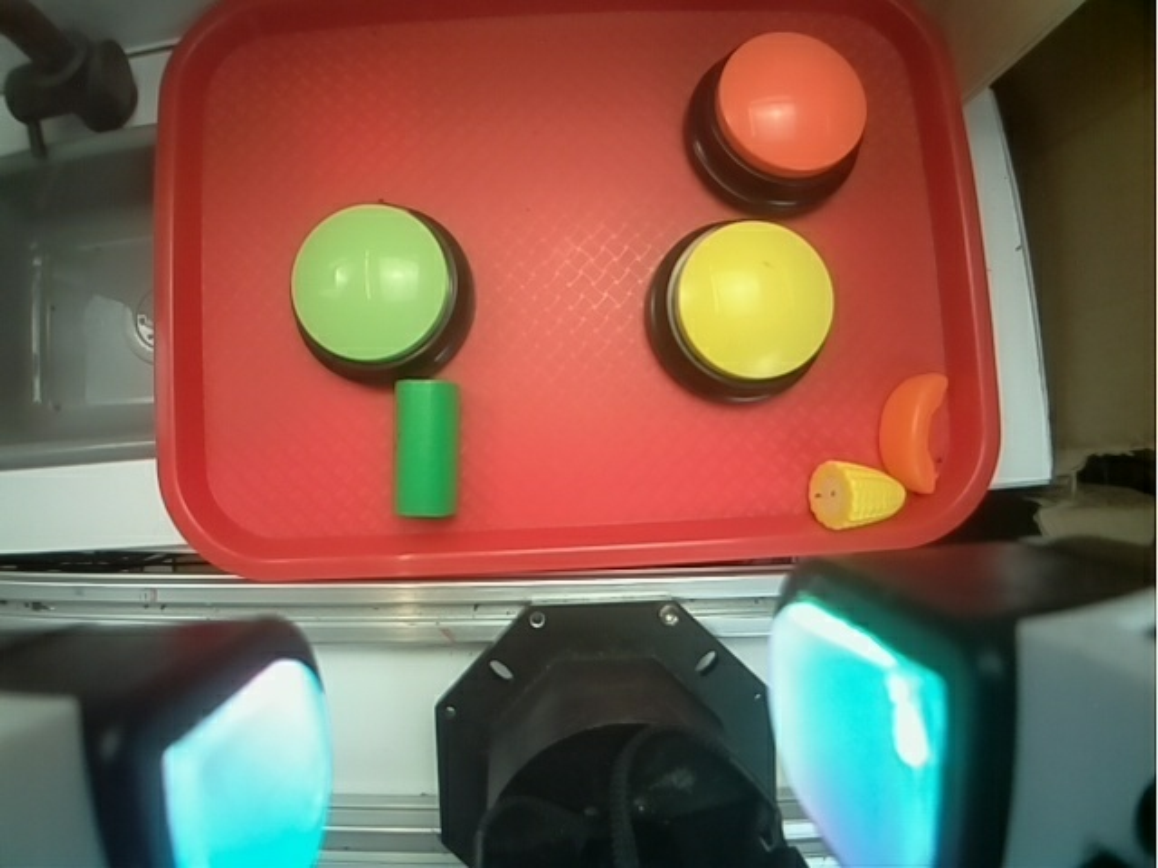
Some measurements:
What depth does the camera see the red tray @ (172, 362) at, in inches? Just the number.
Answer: 11.3
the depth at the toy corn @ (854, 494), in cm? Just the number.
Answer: 27.9
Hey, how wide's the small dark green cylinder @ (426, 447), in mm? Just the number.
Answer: 28
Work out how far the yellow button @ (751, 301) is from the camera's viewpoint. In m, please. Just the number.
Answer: 0.266
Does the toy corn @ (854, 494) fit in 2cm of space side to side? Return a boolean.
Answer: False
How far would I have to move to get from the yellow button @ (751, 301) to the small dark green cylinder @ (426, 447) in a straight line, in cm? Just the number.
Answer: 16.0
